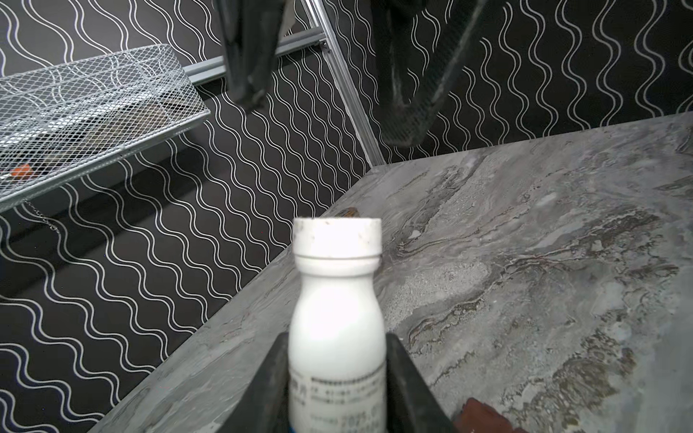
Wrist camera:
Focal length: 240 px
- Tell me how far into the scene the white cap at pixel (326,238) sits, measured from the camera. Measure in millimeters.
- The white cap at pixel (326,238) lies at roughly 73 mm from the camera.
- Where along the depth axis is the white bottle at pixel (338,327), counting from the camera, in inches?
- The white bottle at pixel (338,327) appears at a camera distance of 2.8 in.
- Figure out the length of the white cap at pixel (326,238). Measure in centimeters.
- From one end to the other, the white cap at pixel (326,238) is roughly 2.9 cm.
